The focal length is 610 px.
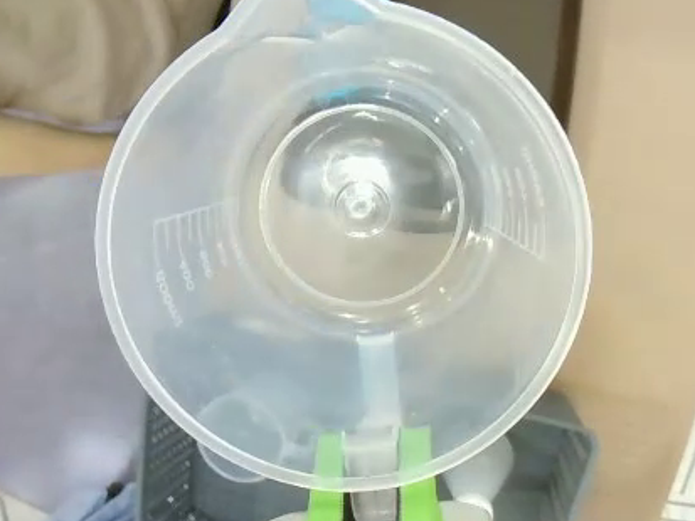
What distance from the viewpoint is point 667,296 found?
1.958ft

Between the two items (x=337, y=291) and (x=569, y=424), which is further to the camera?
(x=569, y=424)

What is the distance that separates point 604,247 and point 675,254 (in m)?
0.08

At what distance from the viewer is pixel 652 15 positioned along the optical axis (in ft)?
1.85

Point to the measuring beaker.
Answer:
(352, 212)

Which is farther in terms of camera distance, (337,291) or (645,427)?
(645,427)

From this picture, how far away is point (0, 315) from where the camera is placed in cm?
190.1

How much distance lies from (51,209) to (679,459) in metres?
1.83

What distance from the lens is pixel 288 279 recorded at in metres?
0.20

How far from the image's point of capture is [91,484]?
1.89 m

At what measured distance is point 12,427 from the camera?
1950 millimetres

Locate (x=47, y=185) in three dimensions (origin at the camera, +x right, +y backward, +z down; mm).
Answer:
(-954, -1794, -252)

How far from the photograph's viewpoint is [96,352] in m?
1.81

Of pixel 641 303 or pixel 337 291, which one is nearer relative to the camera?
pixel 337 291

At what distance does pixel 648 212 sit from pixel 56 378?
73.64 inches

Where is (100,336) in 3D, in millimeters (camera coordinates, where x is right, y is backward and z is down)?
(-776, -1806, 234)

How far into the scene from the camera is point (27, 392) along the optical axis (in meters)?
1.91

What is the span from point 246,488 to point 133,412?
1229 mm
